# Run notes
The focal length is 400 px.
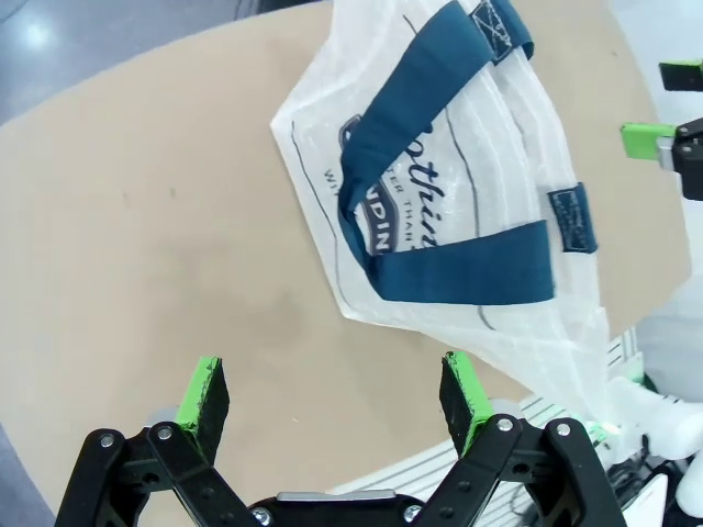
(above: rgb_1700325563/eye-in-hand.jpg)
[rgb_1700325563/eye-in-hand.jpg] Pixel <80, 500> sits 7 cm from the camera.
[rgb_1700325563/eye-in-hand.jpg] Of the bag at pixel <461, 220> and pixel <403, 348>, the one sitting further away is pixel <403, 348>.
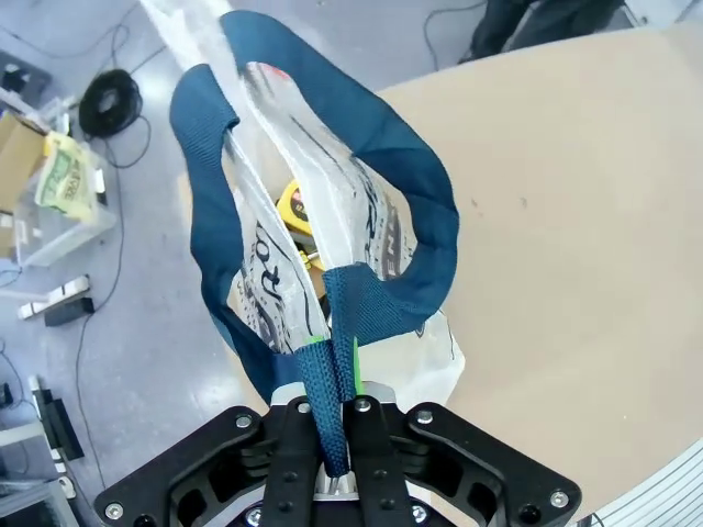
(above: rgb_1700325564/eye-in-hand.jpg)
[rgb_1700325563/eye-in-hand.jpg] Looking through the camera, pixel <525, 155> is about 18 cm away.
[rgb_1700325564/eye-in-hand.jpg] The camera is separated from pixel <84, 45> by 159 cm.
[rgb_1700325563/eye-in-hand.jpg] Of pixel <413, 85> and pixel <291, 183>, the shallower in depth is pixel <413, 85>.
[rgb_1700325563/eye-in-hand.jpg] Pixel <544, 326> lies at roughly 19 cm from the camera.
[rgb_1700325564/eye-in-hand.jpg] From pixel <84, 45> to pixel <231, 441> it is 245 cm.
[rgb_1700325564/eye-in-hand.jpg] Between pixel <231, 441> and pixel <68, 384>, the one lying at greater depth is pixel <68, 384>.
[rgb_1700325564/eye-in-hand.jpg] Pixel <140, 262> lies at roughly 143 cm from the camera.
